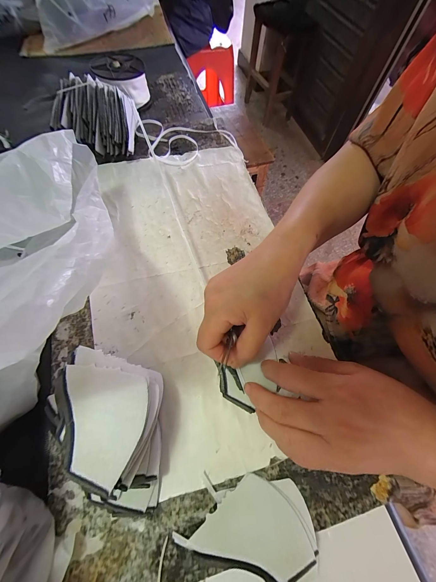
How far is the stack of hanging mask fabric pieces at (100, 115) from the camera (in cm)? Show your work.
Opposite edges: (55, 97), (135, 135)
Real span ~ 13.7 cm
Apparent span = sqrt((135 - 55)**2 + (135 - 97)**2) = 89 px
Focal length ~ 240 px
Distance from the camera = focal length * real span / apparent span = 240 * 13.7 / 89 = 36.9 cm
